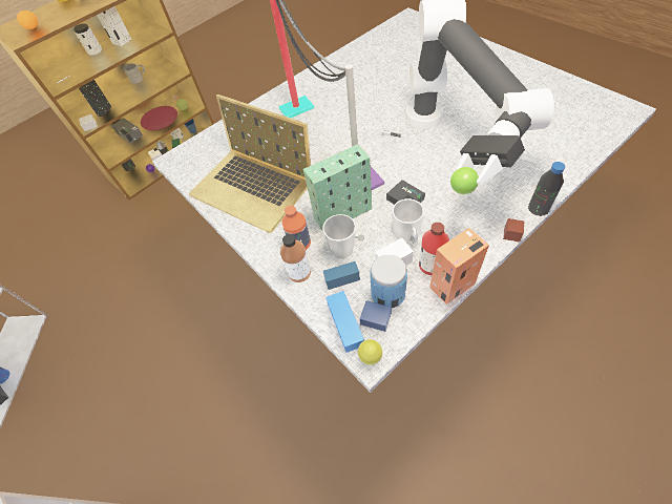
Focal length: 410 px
Point x=159, y=175 — depth? (in meters) Answer: 2.72
What is the distance between the camera and the bottle @ x=296, y=226? (in meters) Answer: 1.06
Find the distance between the block @ x=344, y=321 and the camera. (in meters) Answer: 0.98
Is the distance from the camera to the cup @ x=340, y=231 smaller than the distance from the camera to point x=145, y=480? Reply YES or NO. Answer: YES
Depth to point x=517, y=238, please. (in meters) Answer: 1.09
